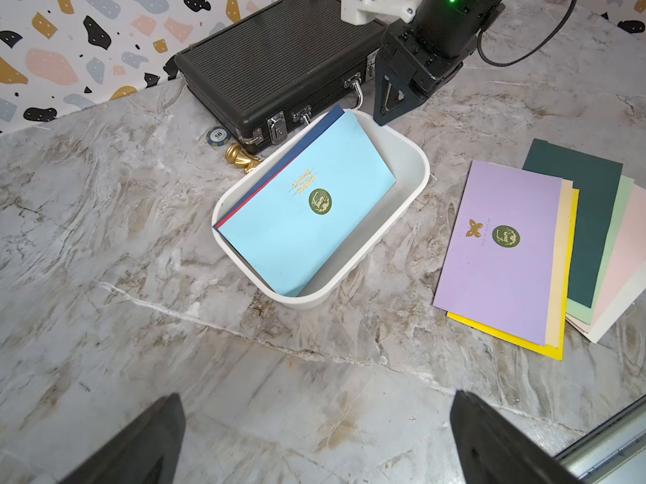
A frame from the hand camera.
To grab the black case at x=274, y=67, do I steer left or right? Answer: Left.
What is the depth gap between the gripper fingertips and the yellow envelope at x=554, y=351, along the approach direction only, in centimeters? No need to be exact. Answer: 15 centimeters.
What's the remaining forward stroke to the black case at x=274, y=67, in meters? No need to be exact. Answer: 0.41 meters.
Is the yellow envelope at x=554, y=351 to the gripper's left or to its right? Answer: Right.
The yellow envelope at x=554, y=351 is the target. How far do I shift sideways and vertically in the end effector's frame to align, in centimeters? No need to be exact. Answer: Right 25 centimeters / down 13 centimeters.
